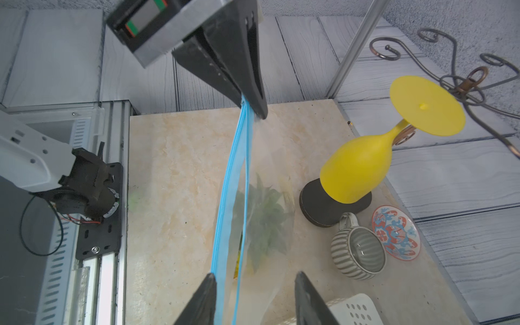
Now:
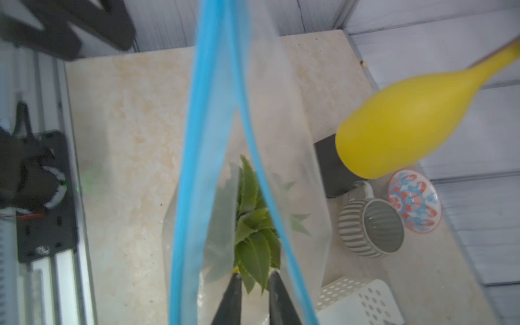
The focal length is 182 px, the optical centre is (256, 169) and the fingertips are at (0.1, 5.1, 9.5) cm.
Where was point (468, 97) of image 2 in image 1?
[387, 152]
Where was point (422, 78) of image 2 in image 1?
[363, 135]
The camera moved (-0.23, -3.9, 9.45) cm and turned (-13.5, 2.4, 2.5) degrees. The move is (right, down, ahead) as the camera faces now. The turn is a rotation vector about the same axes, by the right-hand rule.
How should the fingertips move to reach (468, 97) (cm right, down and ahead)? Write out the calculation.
Same point in image 1: (387, 152)
Lens distortion: small
With the camera's turn undone = (387, 152) rotated by (13.5, -2.4, -2.5) degrees = (381, 102)
Shift in x = 381 - 468 = -87 px
Pixels from centre = 381 - 256 = 125 px
Depth = (focal length · move right - pixels from centre · move ahead) / shift = (182 · (-0.23) - 125 · 9.45) / (-87) = (-41.86 - 1181.25) / (-87) = -1223.11 / (-87) = 14.1 cm
Right of the camera ≈ 16.4 cm
Down from the camera ≈ -5.2 cm
Offset = (right, down, depth) - fingertips = (16.4, -5.2, 14.1) - (0.1, 5.1, 9.5) = (16.3, -10.3, 4.6) cm
Between the fingers? no
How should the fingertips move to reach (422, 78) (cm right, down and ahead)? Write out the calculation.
Same point in image 1: (363, 135)
Lens distortion: small
With the camera's turn undone = (363, 135) rotated by (13.5, -2.4, -2.5) degrees = (358, 84)
Shift in x = 358 - 422 = -64 px
Pixels from centre = 358 - 256 = 102 px
Depth = (focal length · move right - pixels from centre · move ahead) / shift = (182 · (-0.23) - 102 · 9.45) / (-64) = (-41.86 - 963.9) / (-64) = -1005.76 / (-64) = 15.7 cm
Right of the camera ≈ 14.3 cm
Down from the camera ≈ -7.4 cm
Offset = (right, down, depth) - fingertips = (14.3, -7.4, 15.7) - (0.1, 5.1, 9.5) = (14.2, -12.5, 6.2) cm
Between the fingers? no
